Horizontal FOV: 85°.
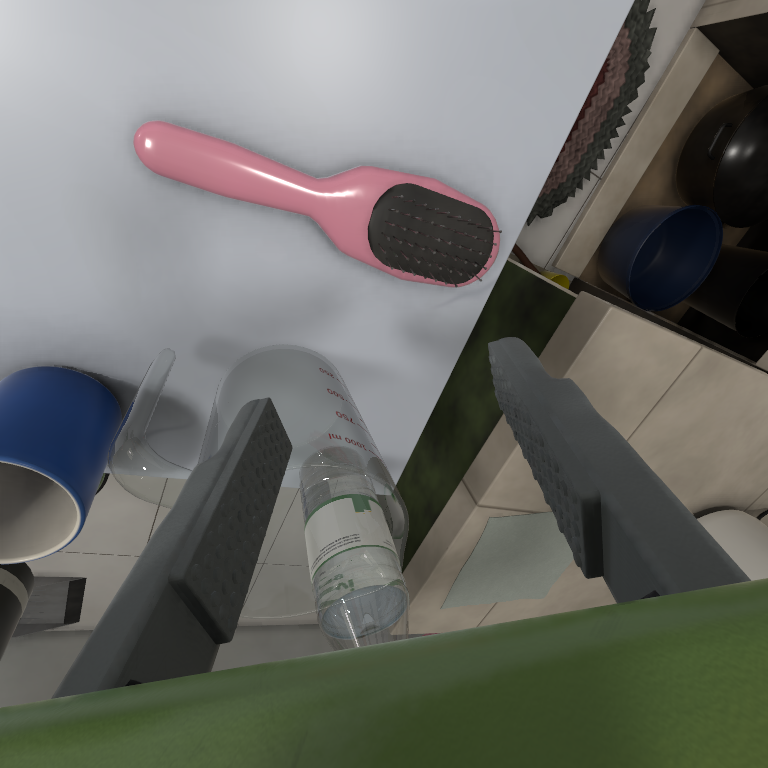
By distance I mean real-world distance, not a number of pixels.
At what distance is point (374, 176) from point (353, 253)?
4.8 centimetres

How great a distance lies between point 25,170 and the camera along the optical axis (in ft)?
0.733

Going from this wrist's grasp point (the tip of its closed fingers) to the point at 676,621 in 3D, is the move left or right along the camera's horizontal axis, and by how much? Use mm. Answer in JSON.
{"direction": "right", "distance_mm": 27}

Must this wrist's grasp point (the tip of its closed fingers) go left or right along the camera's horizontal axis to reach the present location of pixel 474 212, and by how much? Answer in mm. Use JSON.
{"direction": "right", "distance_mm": 60}

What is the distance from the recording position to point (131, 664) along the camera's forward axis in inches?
2.65

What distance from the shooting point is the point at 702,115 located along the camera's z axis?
1088 millimetres

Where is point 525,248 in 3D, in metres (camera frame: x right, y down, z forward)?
(0.393, -0.376, 1.163)

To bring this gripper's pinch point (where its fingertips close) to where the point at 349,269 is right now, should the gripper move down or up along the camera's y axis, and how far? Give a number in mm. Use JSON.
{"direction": "up", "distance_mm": 84}

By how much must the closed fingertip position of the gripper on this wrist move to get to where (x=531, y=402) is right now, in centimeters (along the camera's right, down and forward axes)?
(3.4, 0.2, -4.9)

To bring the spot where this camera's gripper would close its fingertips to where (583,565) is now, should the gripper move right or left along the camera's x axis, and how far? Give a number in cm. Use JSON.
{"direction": "right", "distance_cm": 3.8}

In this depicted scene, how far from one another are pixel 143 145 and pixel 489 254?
21.8 centimetres

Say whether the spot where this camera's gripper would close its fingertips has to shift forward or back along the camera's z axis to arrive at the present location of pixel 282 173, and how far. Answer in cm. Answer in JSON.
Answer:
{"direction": "forward", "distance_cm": 9.5}

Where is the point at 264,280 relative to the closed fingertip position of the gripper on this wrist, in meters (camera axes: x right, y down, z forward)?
(-0.082, -0.073, 0.140)

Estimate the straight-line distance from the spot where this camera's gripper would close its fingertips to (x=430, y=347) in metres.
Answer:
0.210

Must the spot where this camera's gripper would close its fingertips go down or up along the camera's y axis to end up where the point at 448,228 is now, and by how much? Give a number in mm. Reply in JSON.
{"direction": "up", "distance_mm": 103}

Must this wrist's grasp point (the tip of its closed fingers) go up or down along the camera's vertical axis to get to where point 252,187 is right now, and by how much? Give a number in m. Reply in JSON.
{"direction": "up", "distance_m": 0.115}

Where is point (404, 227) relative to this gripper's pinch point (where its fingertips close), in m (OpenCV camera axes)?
(0.013, -0.103, 0.124)

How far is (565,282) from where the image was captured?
1.181 m

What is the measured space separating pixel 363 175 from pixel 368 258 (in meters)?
0.050

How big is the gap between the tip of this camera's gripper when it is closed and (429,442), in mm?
550
